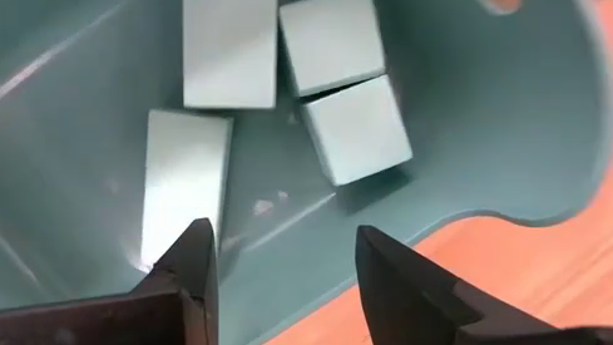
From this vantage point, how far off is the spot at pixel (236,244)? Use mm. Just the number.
168
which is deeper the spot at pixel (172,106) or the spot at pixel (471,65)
spot at pixel (172,106)
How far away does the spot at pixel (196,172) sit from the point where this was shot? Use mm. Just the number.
143
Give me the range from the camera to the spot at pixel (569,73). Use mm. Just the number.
99
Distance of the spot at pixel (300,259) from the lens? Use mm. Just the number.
151
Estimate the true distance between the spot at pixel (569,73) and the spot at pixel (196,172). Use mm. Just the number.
113
